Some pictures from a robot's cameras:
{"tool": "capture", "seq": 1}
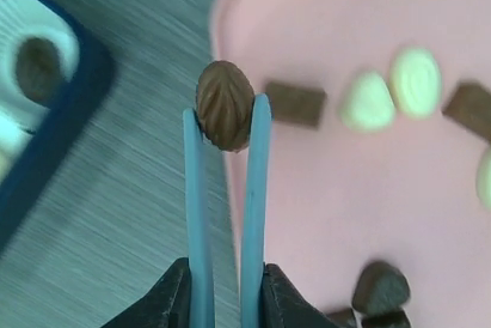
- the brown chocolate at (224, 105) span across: 2 centimetres
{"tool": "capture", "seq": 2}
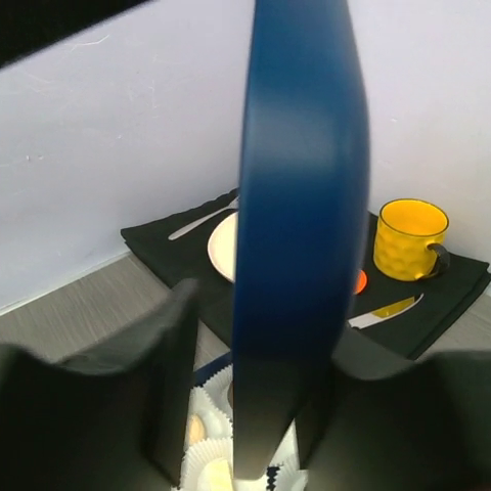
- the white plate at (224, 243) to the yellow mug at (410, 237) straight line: 27 centimetres
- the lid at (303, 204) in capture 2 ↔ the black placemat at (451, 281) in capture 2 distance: 56 centimetres
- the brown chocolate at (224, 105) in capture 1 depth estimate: 18 centimetres
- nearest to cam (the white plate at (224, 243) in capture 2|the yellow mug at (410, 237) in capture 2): The yellow mug
